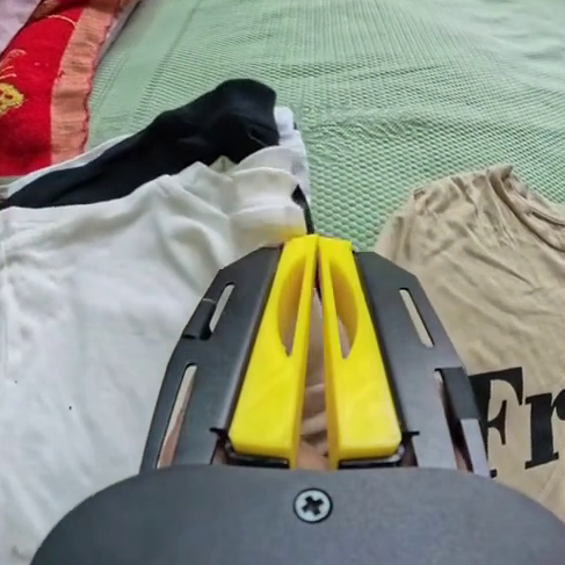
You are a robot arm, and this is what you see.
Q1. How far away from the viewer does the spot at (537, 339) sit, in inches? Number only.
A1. 9.5

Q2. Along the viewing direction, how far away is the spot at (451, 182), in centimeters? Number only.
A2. 28.9

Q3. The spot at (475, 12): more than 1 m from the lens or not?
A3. No.

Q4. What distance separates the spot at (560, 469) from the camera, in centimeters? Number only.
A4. 20.4

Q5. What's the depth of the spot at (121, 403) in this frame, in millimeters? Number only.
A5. 183

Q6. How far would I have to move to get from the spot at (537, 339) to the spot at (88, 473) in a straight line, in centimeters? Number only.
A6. 37.1

